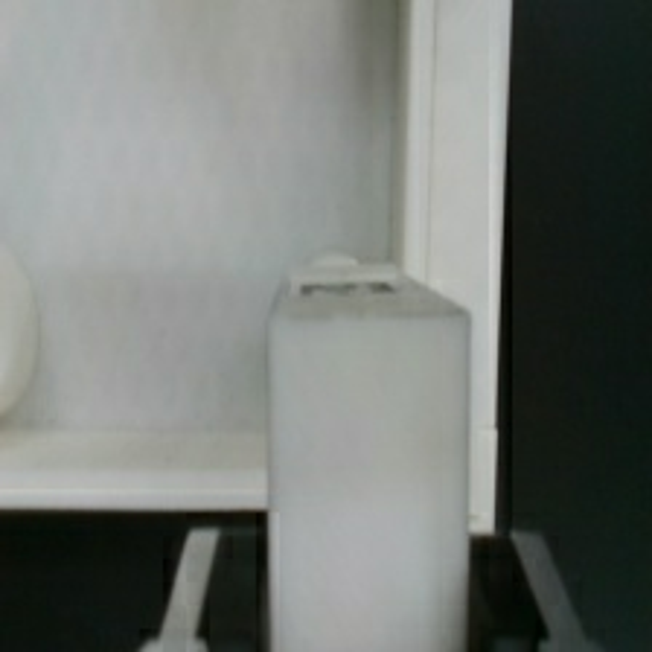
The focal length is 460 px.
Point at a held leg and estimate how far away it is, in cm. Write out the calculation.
Location: (374, 438)
Edges: (269, 454), (467, 454)
Apparent span = 467 - 269 = 198 px
Physical span ~ 2.9 cm
Depth = focal length * physical span / apparent span = 460 * 2.9 / 198 = 6.7 cm
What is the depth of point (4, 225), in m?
0.156
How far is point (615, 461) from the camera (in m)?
0.162
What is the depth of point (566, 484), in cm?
16.3
